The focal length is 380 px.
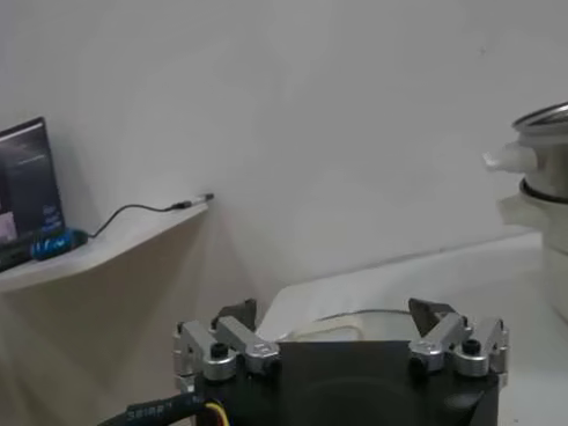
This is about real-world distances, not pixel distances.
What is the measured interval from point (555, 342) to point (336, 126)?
1.529 ft

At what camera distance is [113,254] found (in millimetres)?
511

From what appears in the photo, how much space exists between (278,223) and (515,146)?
0.463m

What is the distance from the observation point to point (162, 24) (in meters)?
0.725

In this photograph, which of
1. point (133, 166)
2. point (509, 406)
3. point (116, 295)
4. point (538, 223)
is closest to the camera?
point (509, 406)

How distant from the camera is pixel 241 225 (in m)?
0.773

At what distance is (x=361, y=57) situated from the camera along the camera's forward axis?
0.645 meters

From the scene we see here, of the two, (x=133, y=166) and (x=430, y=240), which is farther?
(x=133, y=166)

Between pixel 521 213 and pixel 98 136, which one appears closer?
pixel 521 213

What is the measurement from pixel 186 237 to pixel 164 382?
36.7cm

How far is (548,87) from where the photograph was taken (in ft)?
1.903

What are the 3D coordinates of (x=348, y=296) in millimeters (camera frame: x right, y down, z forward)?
(108, 139, 624)

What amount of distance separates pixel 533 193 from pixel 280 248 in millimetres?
485

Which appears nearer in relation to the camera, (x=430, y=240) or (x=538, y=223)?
(x=538, y=223)

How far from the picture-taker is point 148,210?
0.776 metres

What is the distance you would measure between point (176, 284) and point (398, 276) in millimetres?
476

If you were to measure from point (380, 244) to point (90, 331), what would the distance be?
70.8 centimetres

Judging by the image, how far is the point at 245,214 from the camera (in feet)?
2.512

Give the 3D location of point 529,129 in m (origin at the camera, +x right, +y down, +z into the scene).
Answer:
(0.233, -0.080, 0.342)

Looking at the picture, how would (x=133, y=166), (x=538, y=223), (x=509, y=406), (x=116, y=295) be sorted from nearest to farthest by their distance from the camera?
(x=509, y=406) → (x=538, y=223) → (x=133, y=166) → (x=116, y=295)

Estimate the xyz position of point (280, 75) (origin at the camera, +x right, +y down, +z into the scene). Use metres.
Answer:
(-0.005, -0.246, 0.688)

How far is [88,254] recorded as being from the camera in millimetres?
504

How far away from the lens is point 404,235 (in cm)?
69.8
